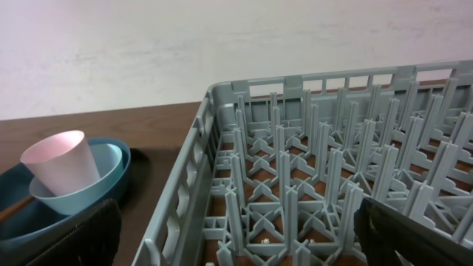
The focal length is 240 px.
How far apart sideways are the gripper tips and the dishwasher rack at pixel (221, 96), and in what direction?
left by 1.0 inches

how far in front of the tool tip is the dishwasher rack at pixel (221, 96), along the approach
14.0 inches

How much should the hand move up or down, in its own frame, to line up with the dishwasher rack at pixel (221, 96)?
down by 2.1 inches

